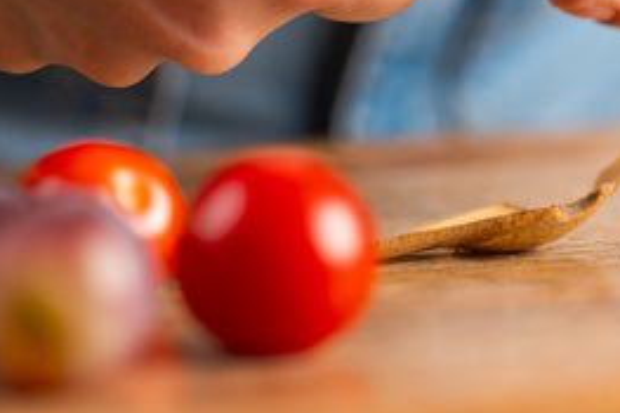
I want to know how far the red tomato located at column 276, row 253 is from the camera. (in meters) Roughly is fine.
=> 0.38 meters
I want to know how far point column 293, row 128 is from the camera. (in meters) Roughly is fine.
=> 0.61 meters
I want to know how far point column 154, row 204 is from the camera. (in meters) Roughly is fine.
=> 0.45 meters
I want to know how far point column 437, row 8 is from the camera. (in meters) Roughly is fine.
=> 0.59 meters
